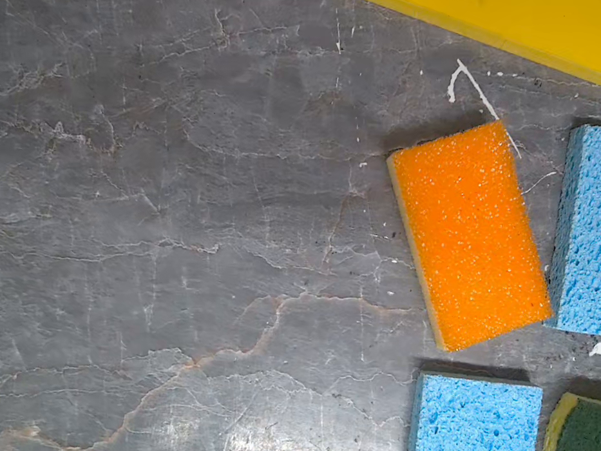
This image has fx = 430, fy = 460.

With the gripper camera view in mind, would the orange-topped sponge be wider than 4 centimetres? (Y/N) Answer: Y
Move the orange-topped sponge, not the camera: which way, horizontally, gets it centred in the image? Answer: left
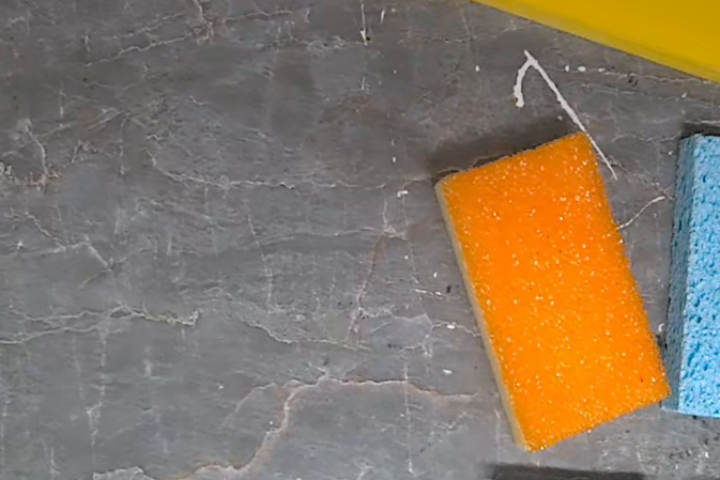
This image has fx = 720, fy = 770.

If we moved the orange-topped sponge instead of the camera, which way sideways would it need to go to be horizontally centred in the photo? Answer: left
